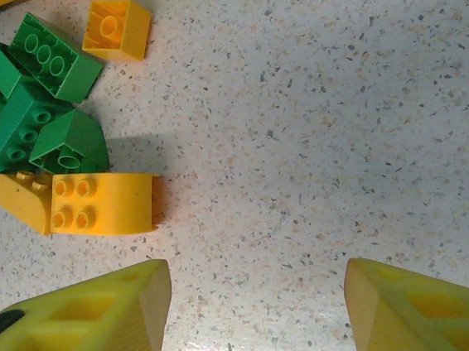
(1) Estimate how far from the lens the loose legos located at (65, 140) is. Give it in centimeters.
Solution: 18.5
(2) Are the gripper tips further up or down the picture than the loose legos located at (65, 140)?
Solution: Down.
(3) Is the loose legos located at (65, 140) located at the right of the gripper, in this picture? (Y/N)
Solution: N.
